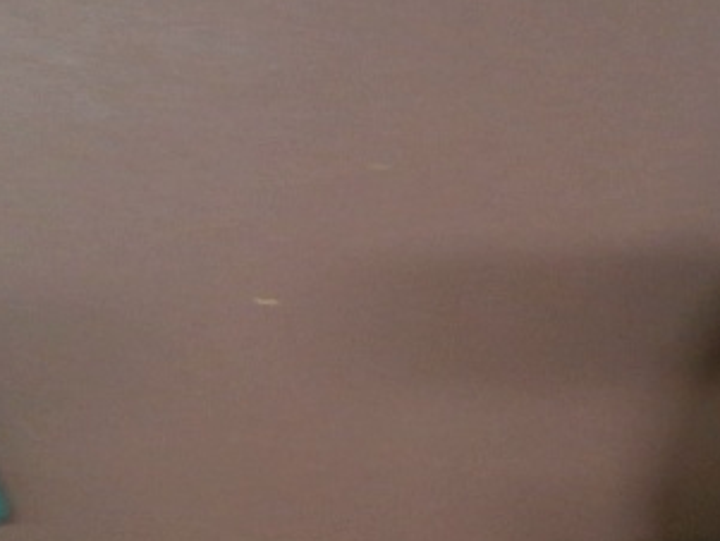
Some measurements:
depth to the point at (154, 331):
218mm.
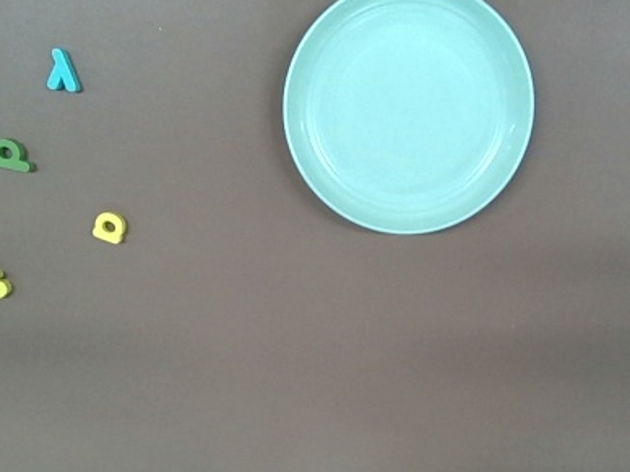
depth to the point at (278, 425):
600mm.
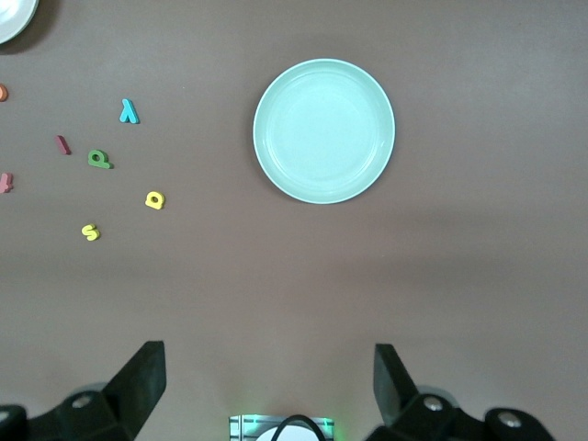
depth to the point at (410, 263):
578mm.
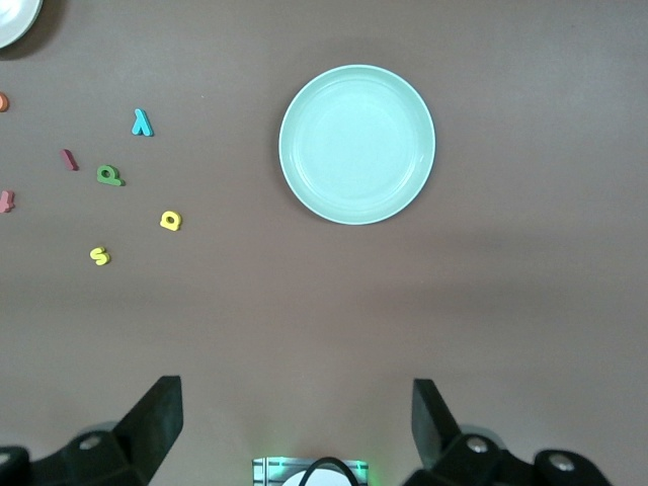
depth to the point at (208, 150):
525mm.
